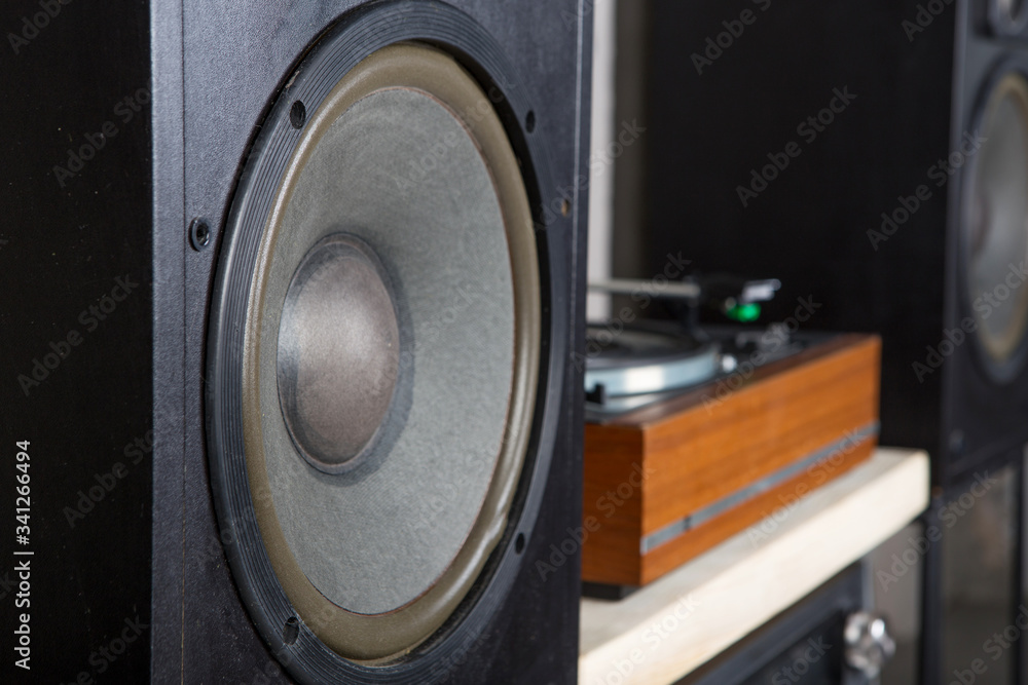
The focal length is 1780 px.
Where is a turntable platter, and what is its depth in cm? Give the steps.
Pixel: (646, 363)
Opposite edges: (586, 365), (720, 359)
Apparent size = √((720 − 586)² + (365 − 359)²) = 134 px
Real size ≈ 15.2 cm
Depth = focal length × real size ÷ apparent size = 1780 × 15.2 ÷ 134 = 201.9 cm
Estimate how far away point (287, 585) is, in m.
1.329
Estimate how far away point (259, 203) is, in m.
1.288
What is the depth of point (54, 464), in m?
1.287
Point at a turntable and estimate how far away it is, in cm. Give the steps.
Pixel: (711, 426)
Opposite edges: (585, 525), (853, 334)
Apparent size = √((853 − 585)² + (525 − 334)²) = 329 px
Real size ≈ 37.7 cm
Depth = focal length × real size ÷ apparent size = 1780 × 37.7 ÷ 329 = 204.0 cm
